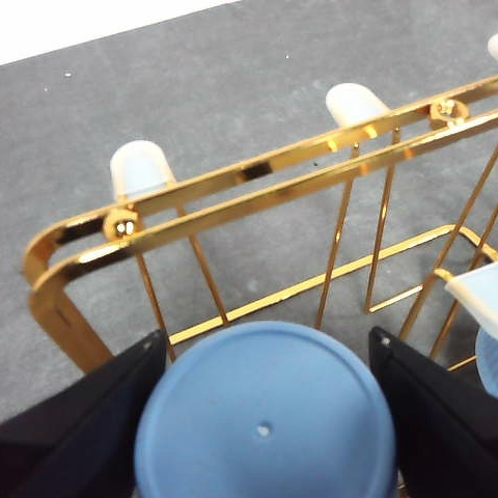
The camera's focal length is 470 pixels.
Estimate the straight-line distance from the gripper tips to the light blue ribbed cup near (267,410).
0.036 metres.
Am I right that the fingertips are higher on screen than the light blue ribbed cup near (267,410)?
Yes.
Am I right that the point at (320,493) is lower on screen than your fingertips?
Yes.
